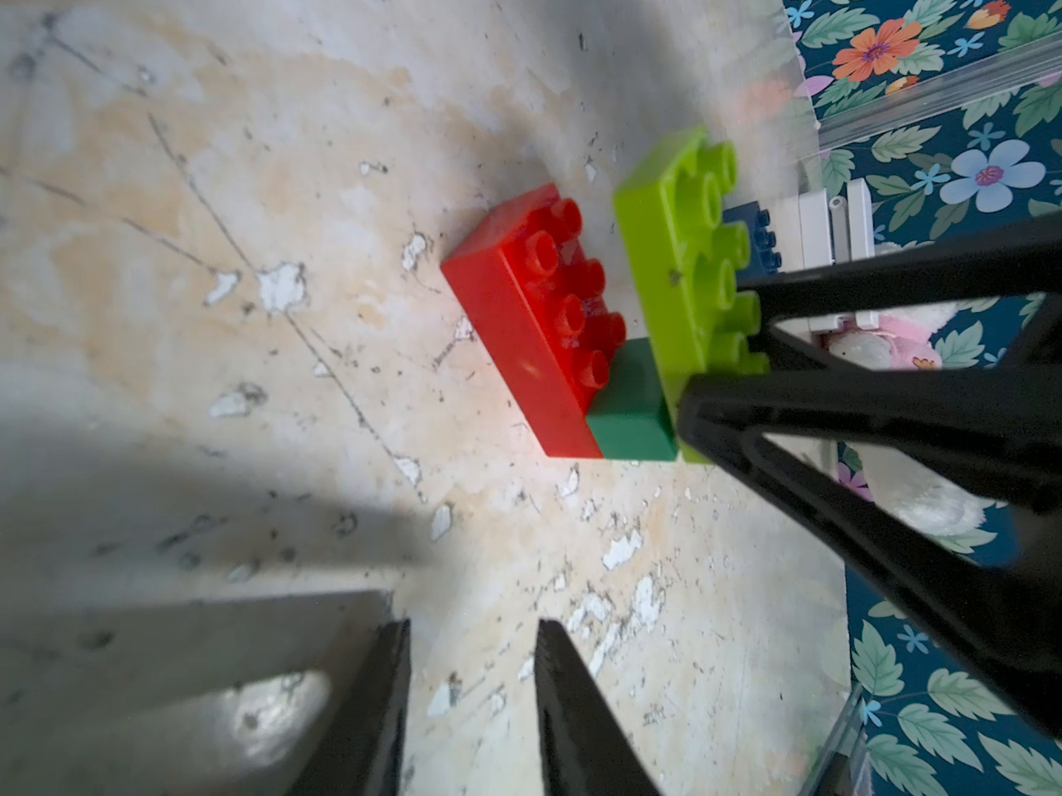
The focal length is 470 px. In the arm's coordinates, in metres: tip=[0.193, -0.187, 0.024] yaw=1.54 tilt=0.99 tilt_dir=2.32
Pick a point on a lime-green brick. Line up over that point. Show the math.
Lime-green brick: at (686, 250)
Where the gripper would land: (477, 644)
Error right in the picture: about 0.018 m
Error up in the picture: about 0.074 m
Picture right, in the arm's axes = (cos(yaw), sin(yaw)) = (cos(1.54), sin(1.54)) = (0.031, 1.000)
Picture up, in the arm's axes = (-sin(yaw), cos(yaw)) = (-1.000, 0.031)
Move = error right * picture right + error up * picture up = 0.018 * (0.031, 1.000) + 0.074 * (-1.000, 0.031) = (-0.073, 0.020) m
Target = tip + move = (0.193, -0.187) + (-0.073, 0.020) = (0.120, -0.167) m
Distance to move = sqrt((-0.073)^2 + 0.020^2) = 0.076 m
Lined up already (within 0.02 m)? 0.076 >= 0.02, so no
